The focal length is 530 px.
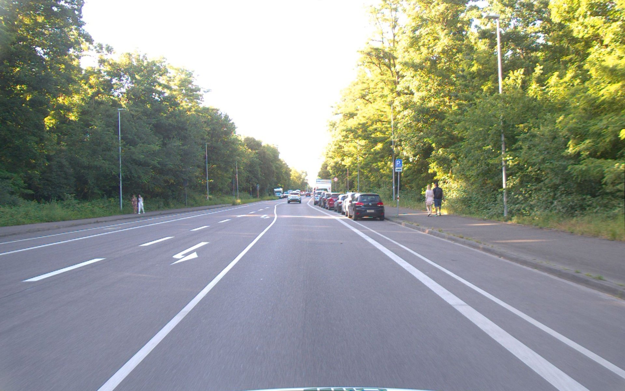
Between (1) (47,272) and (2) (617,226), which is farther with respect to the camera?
(2) (617,226)

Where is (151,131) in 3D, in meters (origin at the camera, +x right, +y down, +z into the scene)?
(-15.35, -5.34, 48.50)

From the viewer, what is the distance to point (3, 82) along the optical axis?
3533 centimetres

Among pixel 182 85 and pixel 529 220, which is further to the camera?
pixel 182 85

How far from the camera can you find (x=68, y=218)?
3588 centimetres

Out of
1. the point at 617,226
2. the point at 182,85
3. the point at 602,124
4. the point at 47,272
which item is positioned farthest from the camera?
the point at 182,85

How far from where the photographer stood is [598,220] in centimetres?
1591

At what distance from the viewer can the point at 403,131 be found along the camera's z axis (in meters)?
38.7

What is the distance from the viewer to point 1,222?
95.5 ft

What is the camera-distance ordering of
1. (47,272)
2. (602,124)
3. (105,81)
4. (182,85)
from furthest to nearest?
(182,85), (105,81), (602,124), (47,272)

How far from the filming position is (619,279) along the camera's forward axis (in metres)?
8.63

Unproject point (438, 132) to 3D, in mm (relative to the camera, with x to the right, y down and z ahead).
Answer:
(8151, -3871, 35456)

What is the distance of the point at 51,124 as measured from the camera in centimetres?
3941

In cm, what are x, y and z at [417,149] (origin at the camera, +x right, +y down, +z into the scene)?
(707, -293, 3721)

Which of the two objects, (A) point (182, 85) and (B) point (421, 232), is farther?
(A) point (182, 85)

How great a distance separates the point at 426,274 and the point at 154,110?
161 ft

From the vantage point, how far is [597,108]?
18350 millimetres

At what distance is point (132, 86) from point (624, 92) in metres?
45.0

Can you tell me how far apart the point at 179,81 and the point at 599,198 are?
57850mm

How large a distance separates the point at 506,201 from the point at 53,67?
105 ft

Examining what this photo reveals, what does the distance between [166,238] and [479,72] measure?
61.2 feet

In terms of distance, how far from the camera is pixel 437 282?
30.2 ft

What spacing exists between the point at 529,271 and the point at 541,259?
36.0 inches
